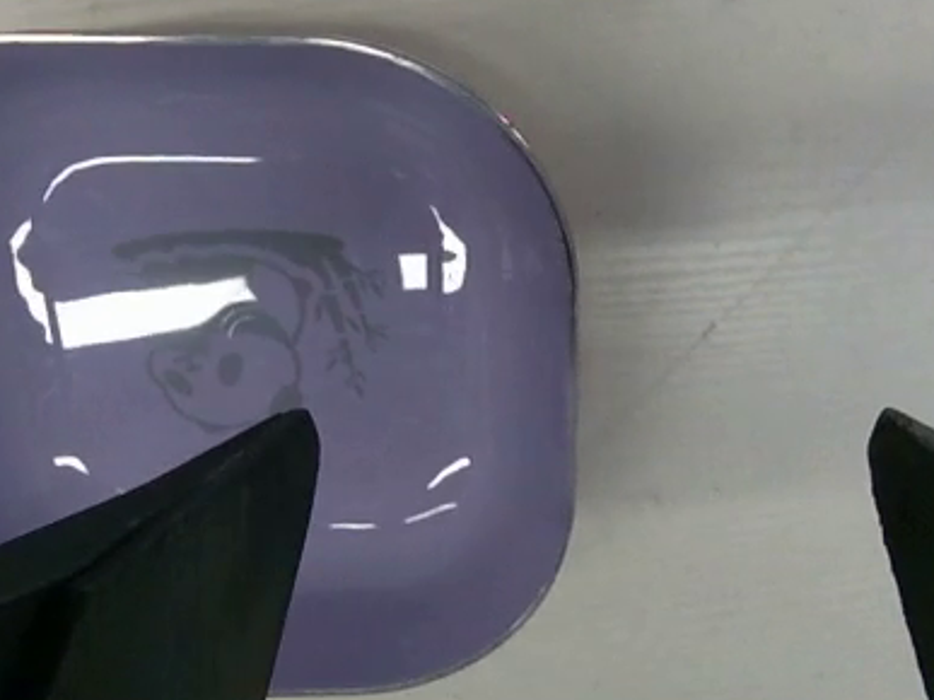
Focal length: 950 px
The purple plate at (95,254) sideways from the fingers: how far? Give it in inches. 4.0 to the left
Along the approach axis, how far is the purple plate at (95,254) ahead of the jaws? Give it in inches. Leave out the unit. 1.9
